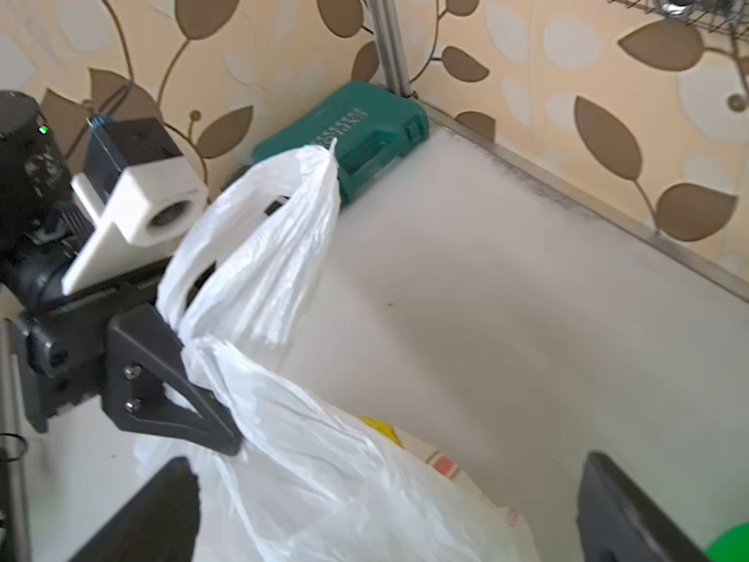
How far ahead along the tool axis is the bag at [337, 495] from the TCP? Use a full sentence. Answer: Projected onto the approach axis, the distance from the fingertips to the bag comes to 6.3 centimeters.
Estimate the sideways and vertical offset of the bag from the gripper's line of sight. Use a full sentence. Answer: Relative to where the gripper currently aims, the bag lies 1.8 centimeters left and 9.5 centimeters down.
